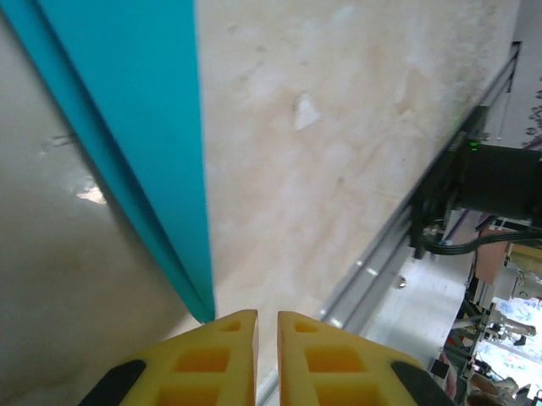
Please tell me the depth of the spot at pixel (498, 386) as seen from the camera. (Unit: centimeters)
Around 275.9cm.

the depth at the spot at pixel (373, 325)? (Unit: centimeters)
Around 25.3cm.

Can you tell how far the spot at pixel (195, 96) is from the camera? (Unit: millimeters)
Around 75mm.

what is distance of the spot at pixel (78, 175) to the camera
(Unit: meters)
Around 0.066m.

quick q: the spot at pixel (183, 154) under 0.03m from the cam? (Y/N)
N.

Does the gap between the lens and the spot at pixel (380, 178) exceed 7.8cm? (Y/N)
Y.

